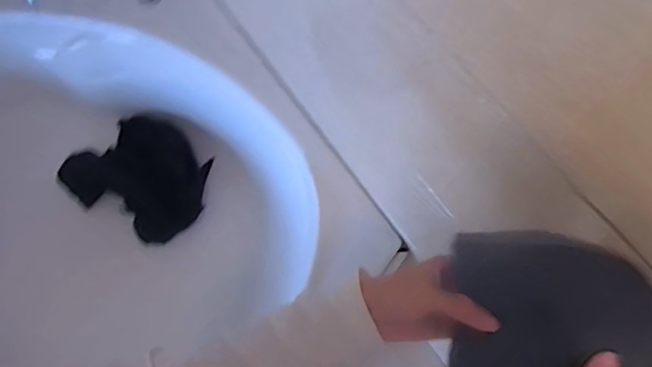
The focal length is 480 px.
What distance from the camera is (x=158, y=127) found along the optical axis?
143.6 centimetres

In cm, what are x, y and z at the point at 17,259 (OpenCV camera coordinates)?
(-90.0, 22.2, 140.5)

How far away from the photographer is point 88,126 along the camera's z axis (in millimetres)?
1363

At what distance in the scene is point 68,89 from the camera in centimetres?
132.6

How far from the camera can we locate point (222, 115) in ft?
4.539

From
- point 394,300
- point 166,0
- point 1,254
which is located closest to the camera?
point 394,300

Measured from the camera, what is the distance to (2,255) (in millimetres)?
1404

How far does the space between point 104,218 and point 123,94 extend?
37.3 cm

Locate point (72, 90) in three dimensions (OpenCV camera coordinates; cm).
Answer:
(-69.8, -25.6, 132.7)

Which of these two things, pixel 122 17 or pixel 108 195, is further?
pixel 108 195

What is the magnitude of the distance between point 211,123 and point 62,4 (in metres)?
0.490

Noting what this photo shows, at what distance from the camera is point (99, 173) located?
4.656ft

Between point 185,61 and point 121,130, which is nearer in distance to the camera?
point 185,61

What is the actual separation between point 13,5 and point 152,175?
55.9cm

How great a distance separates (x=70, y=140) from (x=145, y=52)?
34.8 centimetres

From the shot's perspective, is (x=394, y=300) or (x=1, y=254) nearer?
(x=394, y=300)

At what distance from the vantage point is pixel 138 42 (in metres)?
1.246

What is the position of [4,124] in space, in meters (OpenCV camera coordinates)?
(-0.915, -0.167, 1.374)

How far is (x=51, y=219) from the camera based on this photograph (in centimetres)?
141.7

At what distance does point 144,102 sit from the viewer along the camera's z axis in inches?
53.77

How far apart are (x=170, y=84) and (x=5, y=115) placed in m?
0.491

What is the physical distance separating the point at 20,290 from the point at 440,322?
141.6 centimetres

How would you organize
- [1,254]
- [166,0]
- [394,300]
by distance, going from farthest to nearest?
1. [1,254]
2. [166,0]
3. [394,300]
